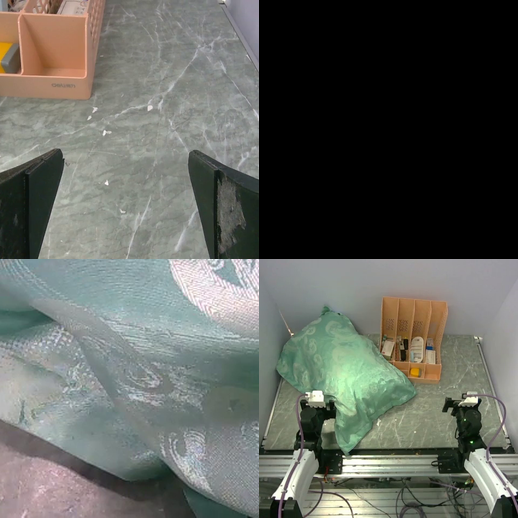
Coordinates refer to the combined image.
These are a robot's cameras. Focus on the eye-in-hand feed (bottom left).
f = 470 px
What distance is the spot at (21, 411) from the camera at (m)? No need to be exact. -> I'd estimate 0.22 m.
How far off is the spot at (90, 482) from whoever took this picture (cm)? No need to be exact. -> 21 cm or so.
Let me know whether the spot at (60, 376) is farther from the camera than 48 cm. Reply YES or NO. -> NO
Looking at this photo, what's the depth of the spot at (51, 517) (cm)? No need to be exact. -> Roughly 21 cm from the viewpoint.
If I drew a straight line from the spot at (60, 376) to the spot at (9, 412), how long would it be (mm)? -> The distance is about 29 mm.
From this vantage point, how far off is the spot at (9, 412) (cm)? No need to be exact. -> About 22 cm from the camera.
